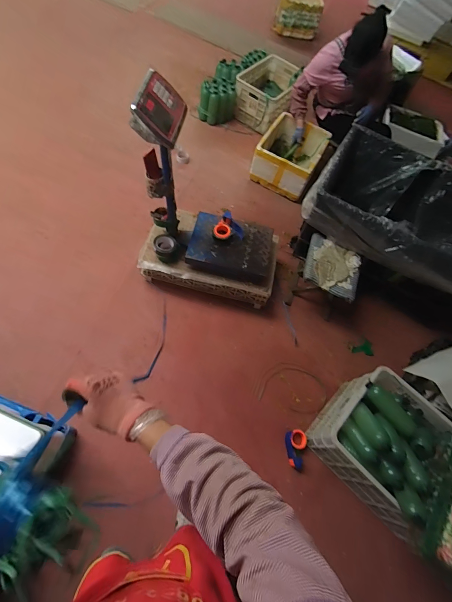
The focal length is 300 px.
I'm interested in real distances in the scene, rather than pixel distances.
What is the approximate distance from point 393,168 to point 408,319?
82.0cm

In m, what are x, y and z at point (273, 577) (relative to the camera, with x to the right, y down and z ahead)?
(0.041, 0.242, 0.263)

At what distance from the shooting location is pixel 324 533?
1.250 m

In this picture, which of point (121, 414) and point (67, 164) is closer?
point (121, 414)

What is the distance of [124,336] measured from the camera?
147.9 cm

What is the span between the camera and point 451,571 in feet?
2.765

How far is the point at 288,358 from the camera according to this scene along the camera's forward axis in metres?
1.544

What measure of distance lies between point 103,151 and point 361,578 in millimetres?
2584

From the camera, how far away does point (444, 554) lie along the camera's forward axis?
86.3 centimetres

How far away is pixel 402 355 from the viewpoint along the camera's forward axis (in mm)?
1534

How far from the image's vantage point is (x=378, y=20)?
4.583ft

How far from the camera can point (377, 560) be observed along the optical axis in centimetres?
107.0

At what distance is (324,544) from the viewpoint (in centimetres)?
123.7

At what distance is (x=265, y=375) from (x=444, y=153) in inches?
71.06

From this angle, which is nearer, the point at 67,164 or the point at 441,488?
the point at 441,488

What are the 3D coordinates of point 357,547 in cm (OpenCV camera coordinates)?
(50.0, 93.8, 114.4)

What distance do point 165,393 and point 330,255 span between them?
1.044 meters

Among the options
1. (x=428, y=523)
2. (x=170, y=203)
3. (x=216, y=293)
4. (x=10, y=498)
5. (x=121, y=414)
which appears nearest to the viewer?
(x=10, y=498)

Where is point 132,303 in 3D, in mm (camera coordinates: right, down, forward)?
(-485, 11, 1568)

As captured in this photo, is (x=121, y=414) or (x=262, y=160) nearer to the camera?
(x=121, y=414)

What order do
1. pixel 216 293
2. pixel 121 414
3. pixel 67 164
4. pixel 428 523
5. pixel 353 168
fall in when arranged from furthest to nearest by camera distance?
1. pixel 67 164
2. pixel 353 168
3. pixel 216 293
4. pixel 428 523
5. pixel 121 414

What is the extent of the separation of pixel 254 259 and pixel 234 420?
78.6 centimetres

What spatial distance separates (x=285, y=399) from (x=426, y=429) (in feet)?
1.959
